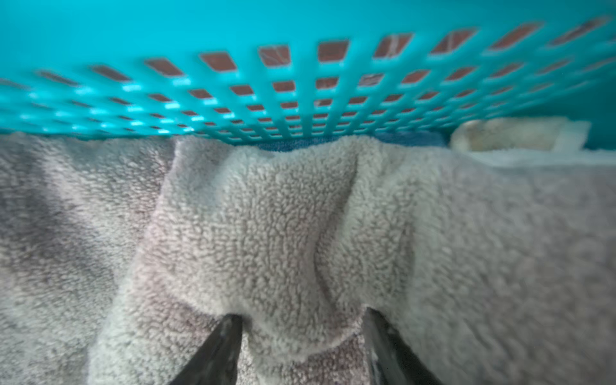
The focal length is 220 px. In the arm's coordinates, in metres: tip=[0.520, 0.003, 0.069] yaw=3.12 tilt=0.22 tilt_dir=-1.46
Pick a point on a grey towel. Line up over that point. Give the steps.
Grey towel: pixel (266, 217)
Where the gripper would land: (298, 317)
Offset right in the picture ≈ -0.014 m
Offset up in the picture ≈ 0.039 m
Picture right, in the arm's axes = (cos(yaw), sin(yaw)) = (cos(3.12), sin(3.12)) = (-1.000, 0.022)
Picture up, in the arm's axes = (-sin(yaw), cos(yaw)) = (-0.022, -1.000)
Move = offset right × picture right + offset up × picture up = -0.014 × (-1.000, 0.022) + 0.039 × (-0.022, -1.000) = (0.013, -0.039) m
New position = tip + move = (0.520, 0.003) + (0.013, -0.039) = (0.533, -0.036) m
Length of the move = √(0.013² + (-0.039)²) = 0.041 m
Lined up to begin with (within 0.02 m)? 0.041 ≥ 0.02, so no
